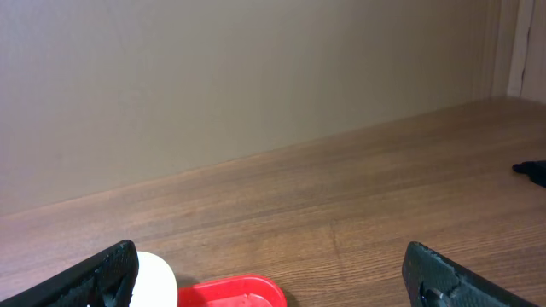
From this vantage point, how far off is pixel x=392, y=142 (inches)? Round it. Around 21 inches.
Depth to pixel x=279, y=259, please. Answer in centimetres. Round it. Around 34 centimetres.
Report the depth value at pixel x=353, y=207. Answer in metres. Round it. Around 0.39 metres.
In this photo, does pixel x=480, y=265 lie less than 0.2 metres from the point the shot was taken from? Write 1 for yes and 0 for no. 0
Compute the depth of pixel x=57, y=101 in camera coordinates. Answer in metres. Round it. Around 0.55 metres.
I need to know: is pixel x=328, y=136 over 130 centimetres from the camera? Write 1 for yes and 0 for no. 0
